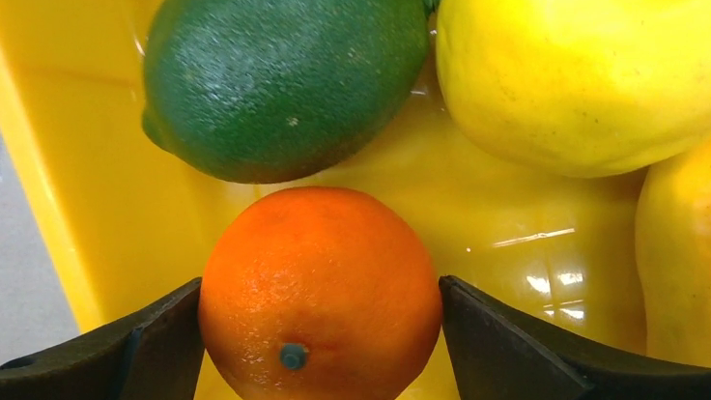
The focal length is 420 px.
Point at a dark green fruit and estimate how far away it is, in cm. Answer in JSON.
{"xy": [284, 61], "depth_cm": 10.0}
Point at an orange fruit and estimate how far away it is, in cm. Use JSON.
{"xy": [321, 307], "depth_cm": 10.6}
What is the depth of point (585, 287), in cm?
15.6
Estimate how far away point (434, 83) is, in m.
0.15
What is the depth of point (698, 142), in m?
0.10
